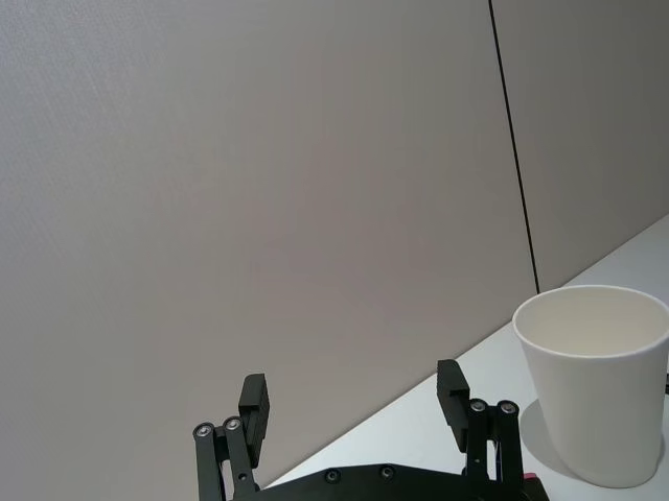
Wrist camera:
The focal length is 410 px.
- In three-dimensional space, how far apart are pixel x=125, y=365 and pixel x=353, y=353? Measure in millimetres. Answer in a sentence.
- A straight line from pixel x=125, y=365 to pixel x=353, y=353 would be 185 mm long.
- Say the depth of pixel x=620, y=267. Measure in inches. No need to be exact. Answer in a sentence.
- Pixel x=620, y=267 has a depth from the camera of 20 in.
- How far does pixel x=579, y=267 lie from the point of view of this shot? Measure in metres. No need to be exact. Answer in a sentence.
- In camera coordinates, pixel x=579, y=267 has a depth of 0.52 m.
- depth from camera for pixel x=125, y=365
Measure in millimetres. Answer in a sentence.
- The camera is separated from pixel x=125, y=365 by 282 mm.
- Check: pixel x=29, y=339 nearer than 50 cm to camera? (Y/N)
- Y.
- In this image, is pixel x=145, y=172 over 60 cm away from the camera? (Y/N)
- N.
